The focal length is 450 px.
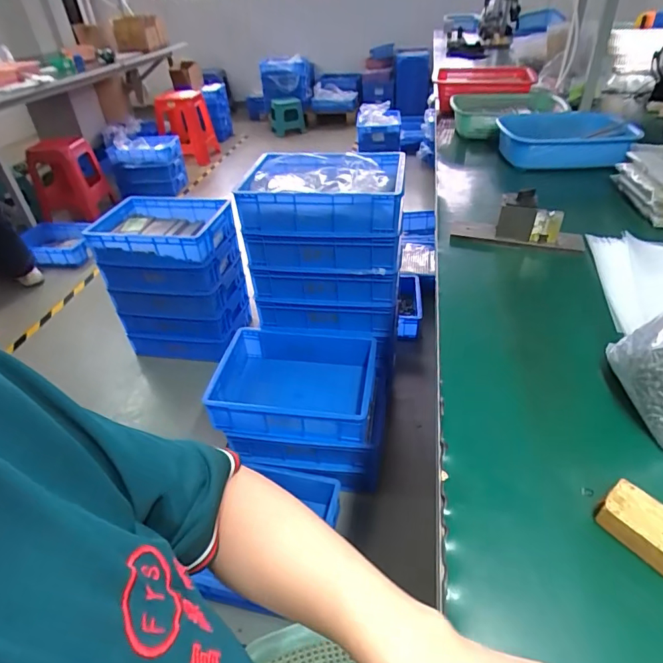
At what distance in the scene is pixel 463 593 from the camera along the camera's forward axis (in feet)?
1.095

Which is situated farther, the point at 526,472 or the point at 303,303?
the point at 303,303

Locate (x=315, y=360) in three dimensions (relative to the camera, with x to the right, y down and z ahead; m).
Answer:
(-0.048, 0.085, 1.320)

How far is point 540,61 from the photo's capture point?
146.5cm

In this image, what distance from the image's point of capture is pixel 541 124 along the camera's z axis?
1.061m

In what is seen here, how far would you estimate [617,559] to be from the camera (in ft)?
1.187

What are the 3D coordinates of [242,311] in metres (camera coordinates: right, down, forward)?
(-0.343, -0.078, 1.722)

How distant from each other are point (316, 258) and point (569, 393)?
2.488 feet

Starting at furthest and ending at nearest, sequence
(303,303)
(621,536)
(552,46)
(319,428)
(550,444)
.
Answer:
(552,46) → (303,303) → (319,428) → (550,444) → (621,536)

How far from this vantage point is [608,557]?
1.195 feet

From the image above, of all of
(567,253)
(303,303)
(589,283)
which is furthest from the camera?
(303,303)

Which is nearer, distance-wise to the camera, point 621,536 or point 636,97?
point 621,536

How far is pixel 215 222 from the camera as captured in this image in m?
1.457

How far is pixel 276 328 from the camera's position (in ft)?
4.256

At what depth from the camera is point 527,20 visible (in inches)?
83.50

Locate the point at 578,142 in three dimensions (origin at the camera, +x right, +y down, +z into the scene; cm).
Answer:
(52.6, -40.2, 95.4)

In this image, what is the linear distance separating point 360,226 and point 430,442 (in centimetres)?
67.6

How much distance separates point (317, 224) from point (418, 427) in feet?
2.264

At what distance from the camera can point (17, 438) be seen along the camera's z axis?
198 mm

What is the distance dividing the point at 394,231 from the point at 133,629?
98.6 cm

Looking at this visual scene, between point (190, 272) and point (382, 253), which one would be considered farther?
point (190, 272)

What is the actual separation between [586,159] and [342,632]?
3.464 feet

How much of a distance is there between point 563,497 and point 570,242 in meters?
0.468
